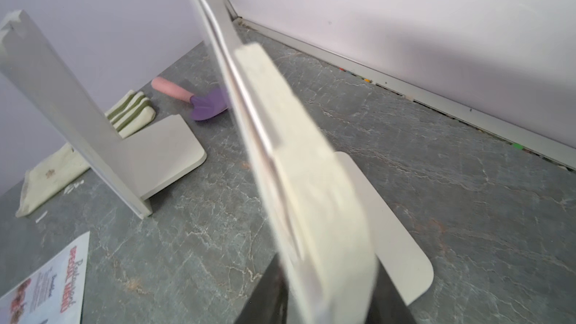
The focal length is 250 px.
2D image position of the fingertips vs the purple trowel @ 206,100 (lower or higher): lower
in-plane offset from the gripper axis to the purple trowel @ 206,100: 8.3 inches left, then 2.7 inches down
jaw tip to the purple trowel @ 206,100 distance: 16.3 inches
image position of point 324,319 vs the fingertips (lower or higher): lower
